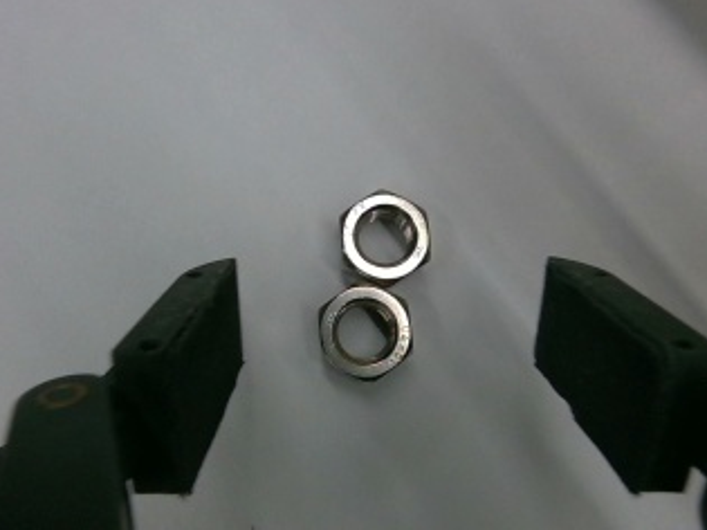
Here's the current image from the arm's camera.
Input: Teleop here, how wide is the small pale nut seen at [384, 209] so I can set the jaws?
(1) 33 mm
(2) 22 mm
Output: 2
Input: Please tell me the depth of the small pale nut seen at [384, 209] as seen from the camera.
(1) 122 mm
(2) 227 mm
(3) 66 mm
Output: 1
